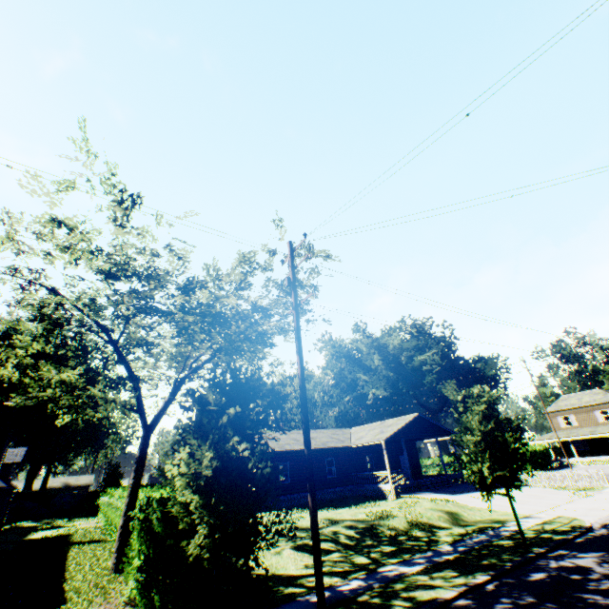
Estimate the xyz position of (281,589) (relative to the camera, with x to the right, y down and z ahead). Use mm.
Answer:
(-799, 9769, 10438)

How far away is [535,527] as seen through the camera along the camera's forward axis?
47.3ft

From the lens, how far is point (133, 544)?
10578 mm

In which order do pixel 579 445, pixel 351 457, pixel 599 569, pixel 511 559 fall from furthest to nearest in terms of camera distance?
1. pixel 579 445
2. pixel 351 457
3. pixel 511 559
4. pixel 599 569

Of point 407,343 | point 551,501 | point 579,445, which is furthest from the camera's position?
point 407,343

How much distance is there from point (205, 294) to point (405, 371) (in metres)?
70.4

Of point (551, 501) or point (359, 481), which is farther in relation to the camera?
point (359, 481)

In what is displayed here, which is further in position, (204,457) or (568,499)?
(568,499)

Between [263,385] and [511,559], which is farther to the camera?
[511,559]

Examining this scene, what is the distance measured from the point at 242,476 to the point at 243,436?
34.9 inches

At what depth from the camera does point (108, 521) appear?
68.4ft

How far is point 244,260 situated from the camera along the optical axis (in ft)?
47.5

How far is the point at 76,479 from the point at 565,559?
94620 millimetres

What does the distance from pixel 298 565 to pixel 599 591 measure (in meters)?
9.63

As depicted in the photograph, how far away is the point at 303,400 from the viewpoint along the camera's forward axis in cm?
990

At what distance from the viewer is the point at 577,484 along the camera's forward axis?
25.5m

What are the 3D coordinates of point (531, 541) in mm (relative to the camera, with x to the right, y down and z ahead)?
(9229, 9655, 12383)

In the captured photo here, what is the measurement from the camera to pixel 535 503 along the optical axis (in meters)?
19.9

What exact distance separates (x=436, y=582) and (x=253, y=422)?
7850 mm

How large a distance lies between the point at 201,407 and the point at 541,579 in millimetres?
11402

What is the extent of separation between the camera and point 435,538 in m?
14.8

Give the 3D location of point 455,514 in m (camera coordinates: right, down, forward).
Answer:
(8.95, 12.46, 18.08)

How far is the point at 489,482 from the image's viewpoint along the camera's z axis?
1269cm
